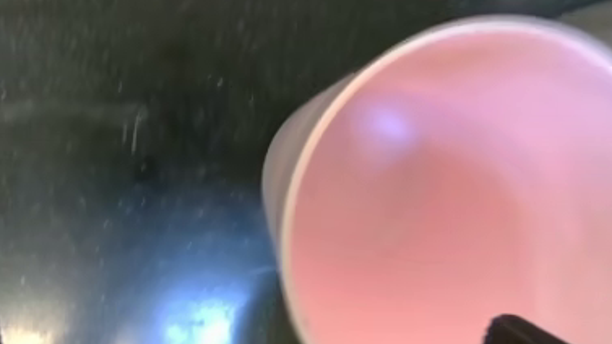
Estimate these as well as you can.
If I'm looking through this camera, how far away is the spot at (x=572, y=23)? [centimetres]
=> 20.6 centimetres
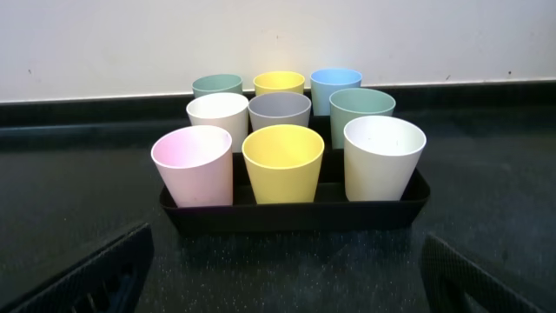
If I'm looking through this camera, how far away is the spot at (x=400, y=234)? [centimetres]
=> 27.6 centimetres
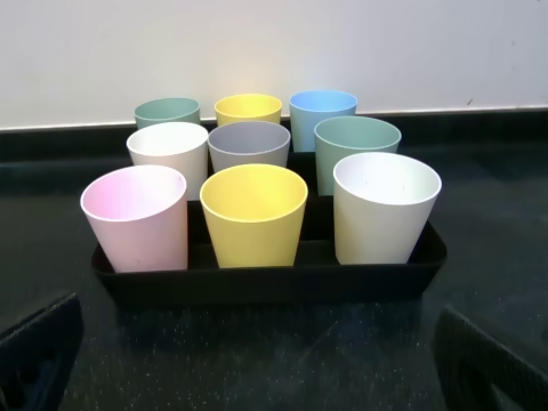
If I'm looking through this camera, how far away is the black tray @ (x=270, y=283)? [centimetres]
=> 26.6 centimetres
